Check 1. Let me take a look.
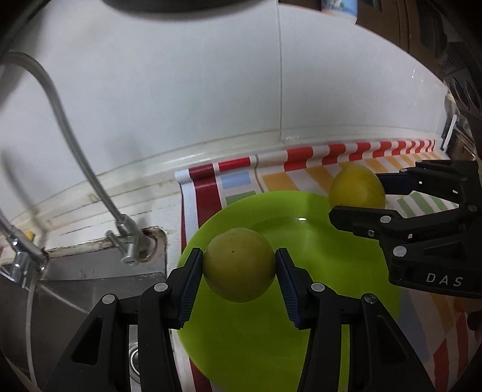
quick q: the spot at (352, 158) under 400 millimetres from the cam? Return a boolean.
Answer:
True
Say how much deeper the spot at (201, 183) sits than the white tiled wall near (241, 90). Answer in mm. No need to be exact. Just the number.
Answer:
63
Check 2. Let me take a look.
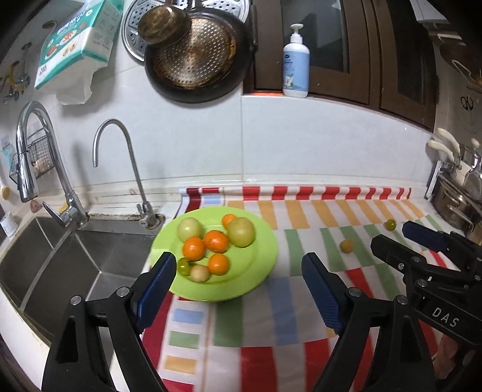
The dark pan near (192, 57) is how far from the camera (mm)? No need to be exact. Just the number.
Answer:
256
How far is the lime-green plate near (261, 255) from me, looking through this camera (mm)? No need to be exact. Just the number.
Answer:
294
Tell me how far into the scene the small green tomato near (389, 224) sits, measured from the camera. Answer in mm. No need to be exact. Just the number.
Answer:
329
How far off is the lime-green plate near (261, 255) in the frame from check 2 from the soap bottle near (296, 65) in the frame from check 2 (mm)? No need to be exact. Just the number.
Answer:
394
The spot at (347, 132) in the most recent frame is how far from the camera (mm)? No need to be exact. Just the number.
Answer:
375
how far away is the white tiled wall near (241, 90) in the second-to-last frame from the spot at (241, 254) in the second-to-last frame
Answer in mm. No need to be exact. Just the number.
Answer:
194
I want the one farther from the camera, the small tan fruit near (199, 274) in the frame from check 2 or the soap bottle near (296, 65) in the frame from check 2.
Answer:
soap bottle
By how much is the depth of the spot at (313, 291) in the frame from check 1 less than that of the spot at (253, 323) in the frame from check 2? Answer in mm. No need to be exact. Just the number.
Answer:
136
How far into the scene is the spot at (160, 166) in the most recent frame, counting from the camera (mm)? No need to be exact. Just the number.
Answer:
433
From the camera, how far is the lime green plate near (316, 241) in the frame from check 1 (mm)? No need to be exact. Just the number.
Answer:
183
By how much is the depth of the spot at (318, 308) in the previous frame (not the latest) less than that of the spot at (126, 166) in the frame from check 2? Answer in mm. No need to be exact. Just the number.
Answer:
365
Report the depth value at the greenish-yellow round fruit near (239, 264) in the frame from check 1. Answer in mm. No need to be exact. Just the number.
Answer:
96
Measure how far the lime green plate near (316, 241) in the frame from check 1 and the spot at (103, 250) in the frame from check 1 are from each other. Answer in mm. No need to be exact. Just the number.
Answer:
288
